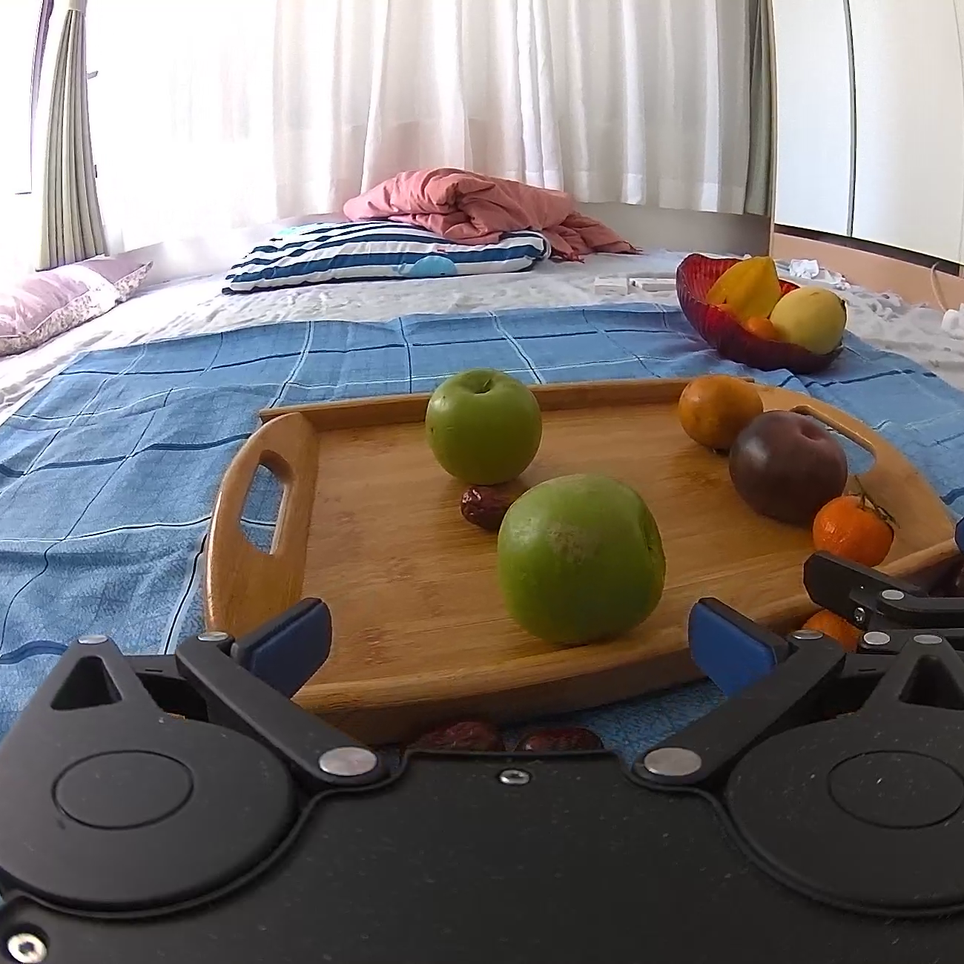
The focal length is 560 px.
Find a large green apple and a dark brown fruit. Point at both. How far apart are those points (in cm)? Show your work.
Large green apple: pixel (580, 550), depth: about 16.6 cm
Dark brown fruit: pixel (785, 460), depth: about 25.3 cm
Difference in the image plane: about 11.9 cm
Depth difference = 25.3 - 16.6 = 8.7 cm
Straight-line distance = sqrt(difference in the image plane^2 + depth difference^2) = sqrt(11.9^2 + 8.7^2) = 14.7 cm
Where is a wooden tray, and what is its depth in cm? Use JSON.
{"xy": [374, 537], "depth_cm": 25.3}
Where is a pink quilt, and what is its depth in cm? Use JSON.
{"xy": [460, 205], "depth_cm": 109.8}
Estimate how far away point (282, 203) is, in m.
1.429
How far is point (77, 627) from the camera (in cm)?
18.8
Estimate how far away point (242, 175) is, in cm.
135.5
